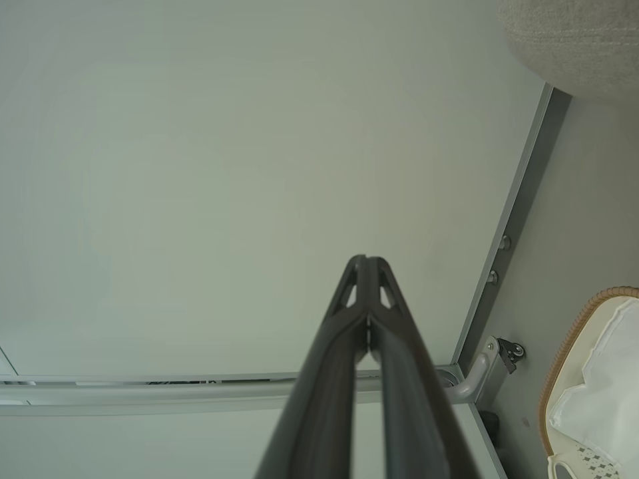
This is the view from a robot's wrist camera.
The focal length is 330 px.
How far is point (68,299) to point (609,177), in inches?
42.4in.

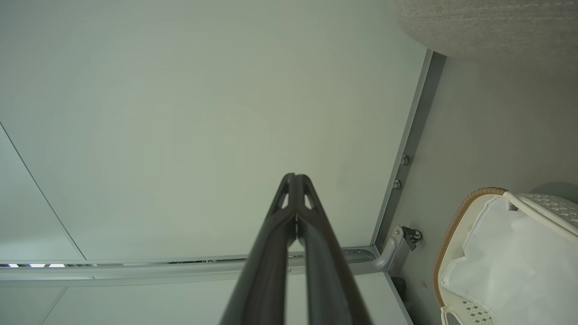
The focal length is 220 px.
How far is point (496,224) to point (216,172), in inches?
26.6in.

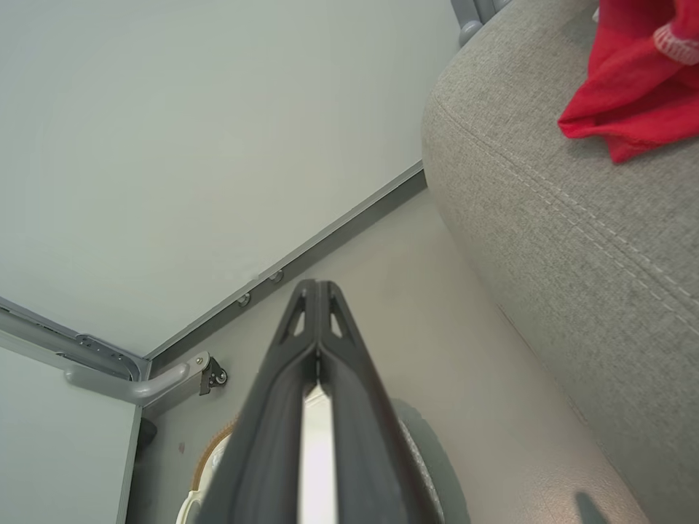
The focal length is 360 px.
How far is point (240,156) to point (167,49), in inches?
7.3in.

